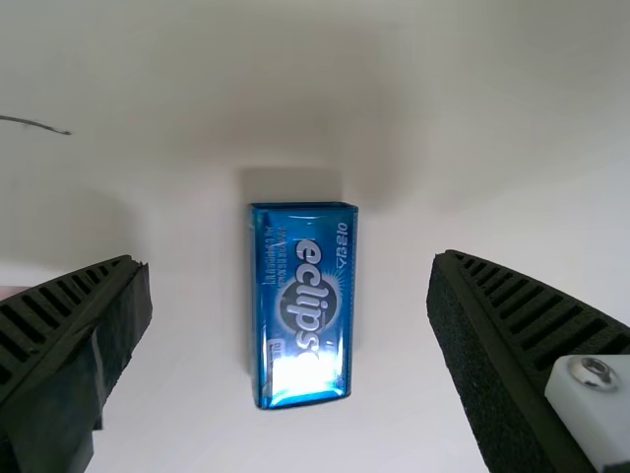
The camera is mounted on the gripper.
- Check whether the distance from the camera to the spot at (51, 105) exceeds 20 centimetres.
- Nope
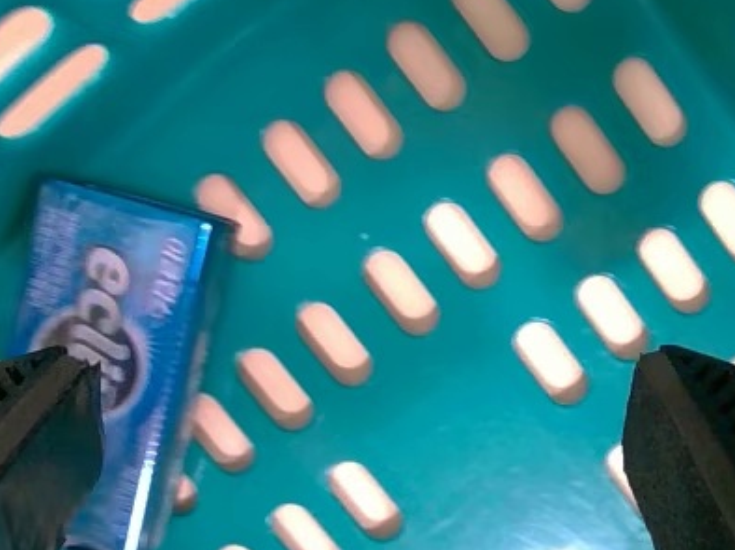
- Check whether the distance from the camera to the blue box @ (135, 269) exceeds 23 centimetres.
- Nope
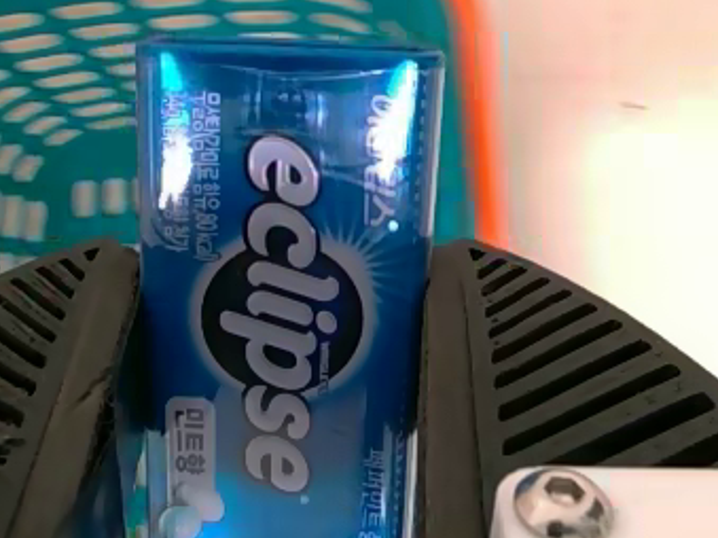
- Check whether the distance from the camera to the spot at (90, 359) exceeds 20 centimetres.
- Nope
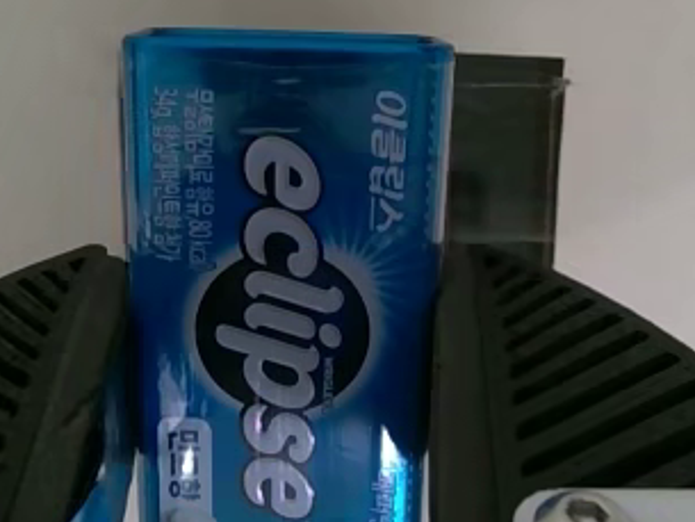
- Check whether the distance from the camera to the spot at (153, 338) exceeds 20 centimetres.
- Nope
